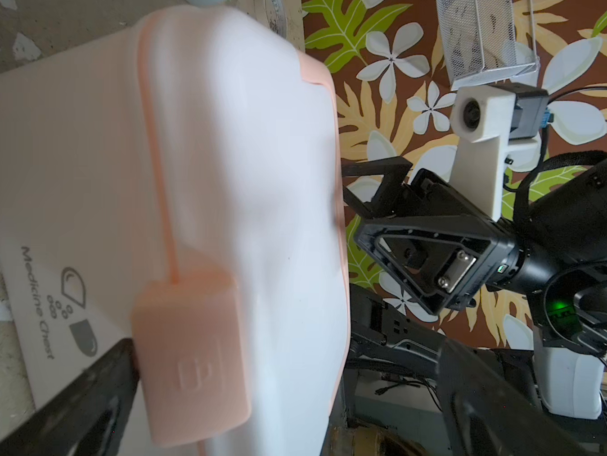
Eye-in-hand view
Looking at the image, how far left or right of the fingertips is the peach latch seen at (193, 359)? Answer in centimeters.
=> 2.9 cm left, more or less.
